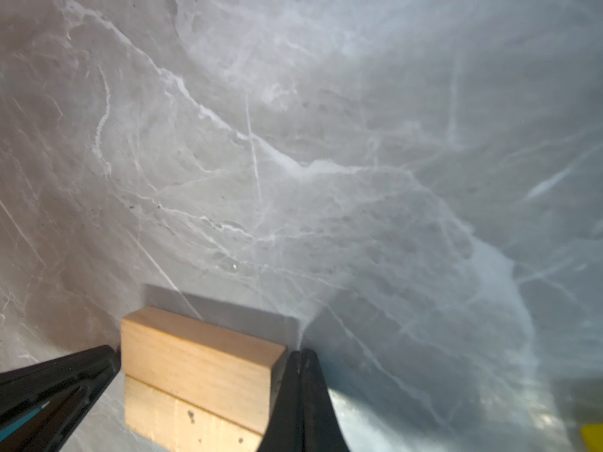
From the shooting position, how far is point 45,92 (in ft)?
0.465

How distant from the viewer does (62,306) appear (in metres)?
0.155

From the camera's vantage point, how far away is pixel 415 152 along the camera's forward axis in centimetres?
7.8

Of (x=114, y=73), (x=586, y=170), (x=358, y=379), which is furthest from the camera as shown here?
(x=114, y=73)

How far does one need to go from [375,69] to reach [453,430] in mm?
112

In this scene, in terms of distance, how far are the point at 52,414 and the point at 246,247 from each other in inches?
4.70

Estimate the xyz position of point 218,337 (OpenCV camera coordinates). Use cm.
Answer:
(-3.4, 4.2, 10.4)

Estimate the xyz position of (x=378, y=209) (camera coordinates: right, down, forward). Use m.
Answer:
(0.026, -0.005, 0.084)

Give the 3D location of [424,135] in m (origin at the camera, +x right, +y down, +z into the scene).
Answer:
(0.038, -0.026, 0.077)

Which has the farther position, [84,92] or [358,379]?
[84,92]

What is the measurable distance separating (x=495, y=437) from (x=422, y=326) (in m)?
0.036

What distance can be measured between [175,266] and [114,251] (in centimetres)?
4.1

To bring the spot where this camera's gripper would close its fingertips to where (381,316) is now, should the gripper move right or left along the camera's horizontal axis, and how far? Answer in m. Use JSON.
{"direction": "right", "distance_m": 0.028}

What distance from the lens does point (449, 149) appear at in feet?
0.246

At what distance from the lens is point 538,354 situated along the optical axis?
7.3 centimetres

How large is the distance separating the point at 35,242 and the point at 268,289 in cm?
16.4

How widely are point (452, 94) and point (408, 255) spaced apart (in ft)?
0.154

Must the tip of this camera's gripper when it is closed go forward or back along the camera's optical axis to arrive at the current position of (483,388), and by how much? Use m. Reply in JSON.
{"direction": "back", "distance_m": 0.017}

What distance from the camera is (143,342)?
0.359 ft

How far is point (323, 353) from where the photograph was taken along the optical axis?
0.317 ft

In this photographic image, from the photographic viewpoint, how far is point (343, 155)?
8.6cm

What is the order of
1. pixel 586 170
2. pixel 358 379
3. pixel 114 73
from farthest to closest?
pixel 114 73, pixel 358 379, pixel 586 170

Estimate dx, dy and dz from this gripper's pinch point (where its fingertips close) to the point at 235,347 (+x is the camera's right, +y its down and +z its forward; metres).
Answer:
(-0.025, -0.004, 0.003)

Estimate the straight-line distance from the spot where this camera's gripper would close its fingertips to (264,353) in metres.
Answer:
0.014

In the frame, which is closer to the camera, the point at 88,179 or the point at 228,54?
the point at 228,54

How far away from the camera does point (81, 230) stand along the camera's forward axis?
0.141 metres

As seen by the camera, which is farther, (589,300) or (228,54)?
(228,54)
